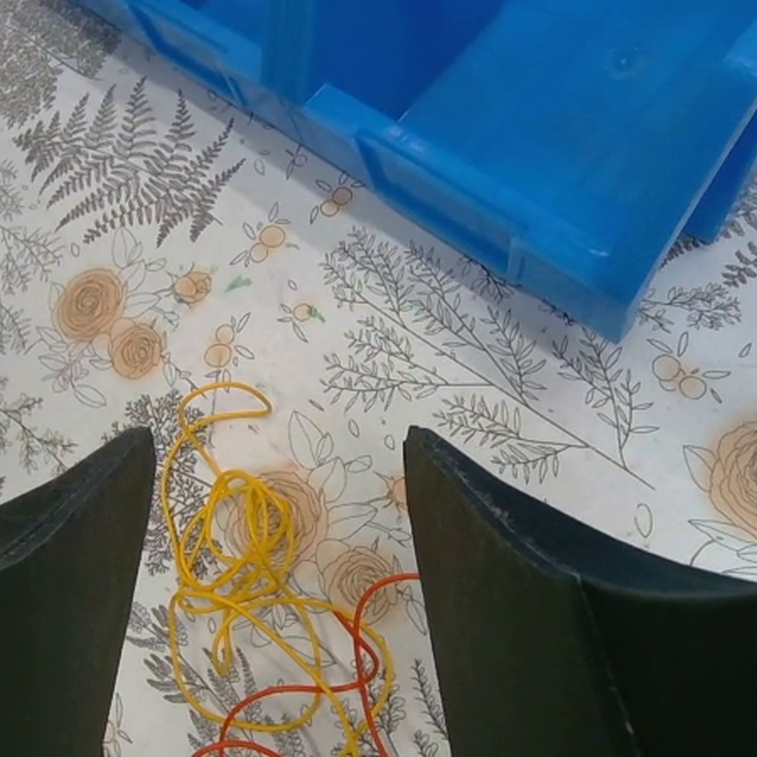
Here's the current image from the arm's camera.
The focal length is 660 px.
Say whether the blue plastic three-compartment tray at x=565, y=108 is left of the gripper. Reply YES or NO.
NO.
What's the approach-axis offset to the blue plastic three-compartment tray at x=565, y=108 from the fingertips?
17.7 cm or so.
